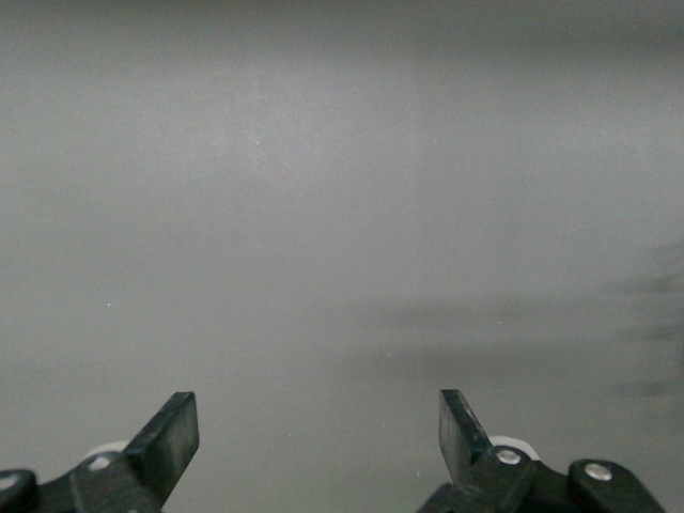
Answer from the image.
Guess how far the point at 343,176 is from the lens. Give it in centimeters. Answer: 53.8 centimeters
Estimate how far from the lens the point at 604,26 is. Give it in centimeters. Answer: 50.8 centimeters
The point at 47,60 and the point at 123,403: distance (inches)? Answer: 18.4 inches
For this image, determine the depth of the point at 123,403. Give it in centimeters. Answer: 58.5 centimeters
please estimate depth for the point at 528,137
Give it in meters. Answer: 0.527 meters
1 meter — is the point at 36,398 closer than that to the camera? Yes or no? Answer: yes
